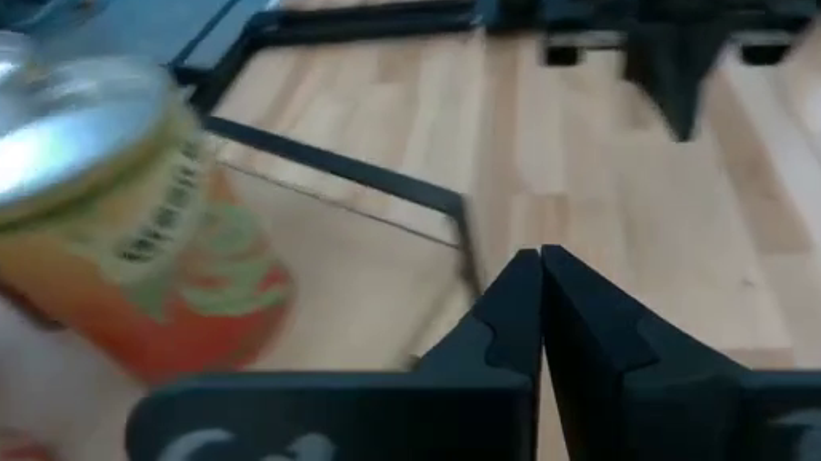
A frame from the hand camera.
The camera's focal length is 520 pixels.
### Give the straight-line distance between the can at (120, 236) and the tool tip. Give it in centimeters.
11.2 centimeters.

